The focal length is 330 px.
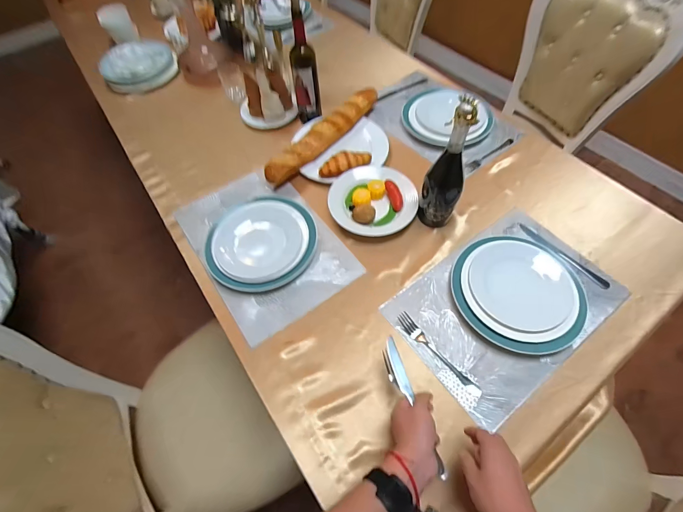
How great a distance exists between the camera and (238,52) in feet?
4.194

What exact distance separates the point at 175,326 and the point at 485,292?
163.1 centimetres

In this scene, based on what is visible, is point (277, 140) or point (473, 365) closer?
point (473, 365)

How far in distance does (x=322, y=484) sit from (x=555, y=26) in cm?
160.3

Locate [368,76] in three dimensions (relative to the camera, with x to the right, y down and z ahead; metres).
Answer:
(0.097, -0.656, 1.199)

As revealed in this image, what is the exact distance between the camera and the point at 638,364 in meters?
1.577

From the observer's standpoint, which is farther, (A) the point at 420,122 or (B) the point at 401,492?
(A) the point at 420,122

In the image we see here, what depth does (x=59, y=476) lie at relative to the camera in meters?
0.583

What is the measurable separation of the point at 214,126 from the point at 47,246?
1476 millimetres

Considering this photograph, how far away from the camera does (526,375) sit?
0.639m

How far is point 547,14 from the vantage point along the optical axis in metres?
1.209

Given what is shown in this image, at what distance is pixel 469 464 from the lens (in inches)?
18.12

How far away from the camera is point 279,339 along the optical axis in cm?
69.6

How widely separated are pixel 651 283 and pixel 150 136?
4.463ft

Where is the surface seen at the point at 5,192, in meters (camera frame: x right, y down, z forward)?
(-1.823, -0.346, 1.781)

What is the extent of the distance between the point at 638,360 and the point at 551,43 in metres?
1.495

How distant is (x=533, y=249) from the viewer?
73.7 cm

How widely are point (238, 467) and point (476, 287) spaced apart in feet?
2.756

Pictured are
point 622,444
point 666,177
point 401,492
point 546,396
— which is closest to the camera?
point 401,492

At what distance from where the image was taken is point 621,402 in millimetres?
1326

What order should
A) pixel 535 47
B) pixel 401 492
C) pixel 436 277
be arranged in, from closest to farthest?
1. pixel 401 492
2. pixel 436 277
3. pixel 535 47

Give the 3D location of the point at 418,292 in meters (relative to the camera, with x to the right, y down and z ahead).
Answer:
(0.173, 0.082, 0.735)

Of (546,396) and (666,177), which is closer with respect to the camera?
(546,396)
